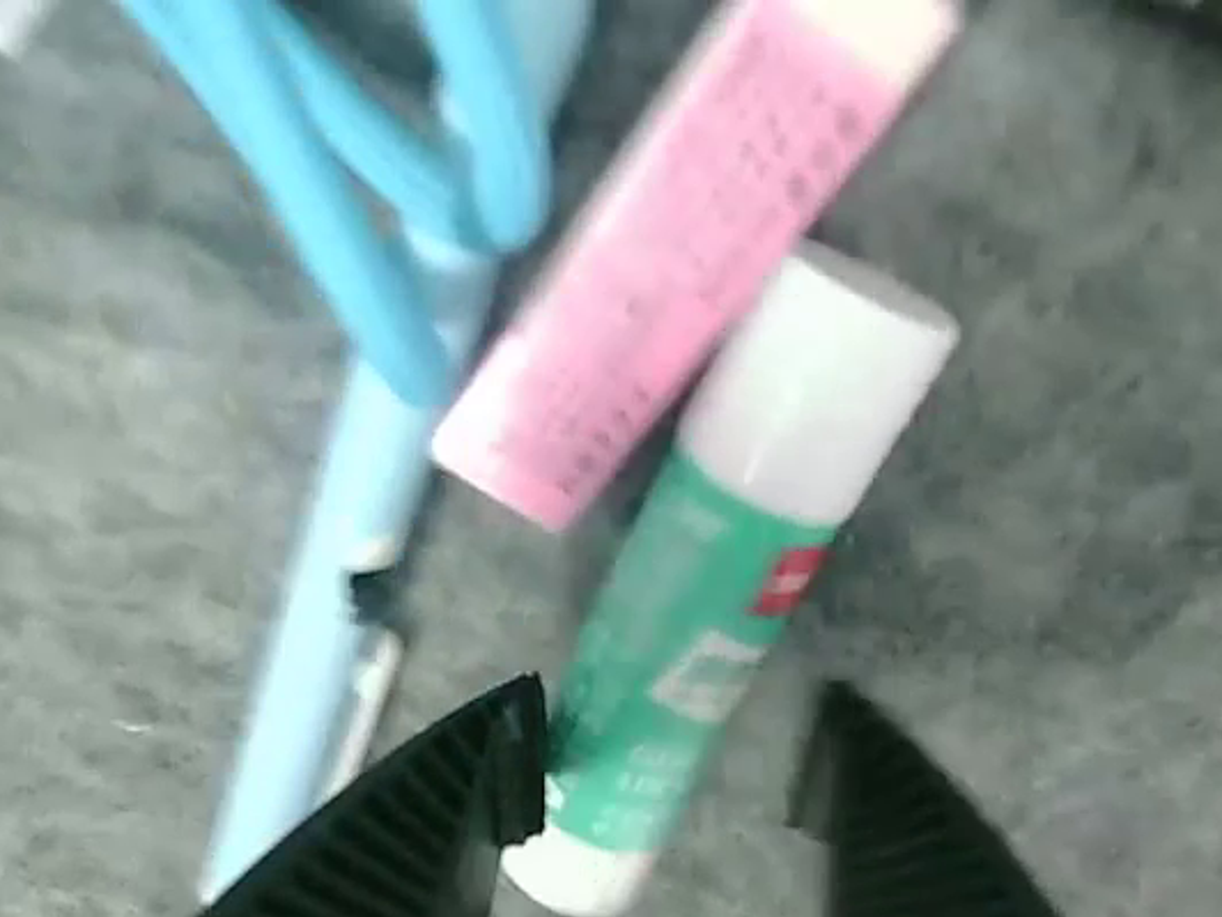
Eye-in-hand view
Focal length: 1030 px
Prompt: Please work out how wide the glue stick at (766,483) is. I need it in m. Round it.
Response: Best guess: 0.02m.

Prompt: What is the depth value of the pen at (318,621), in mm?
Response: 140mm.

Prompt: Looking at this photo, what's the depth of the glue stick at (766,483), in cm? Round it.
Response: About 12cm from the camera.

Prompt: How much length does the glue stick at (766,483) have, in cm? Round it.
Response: Probably 10cm.

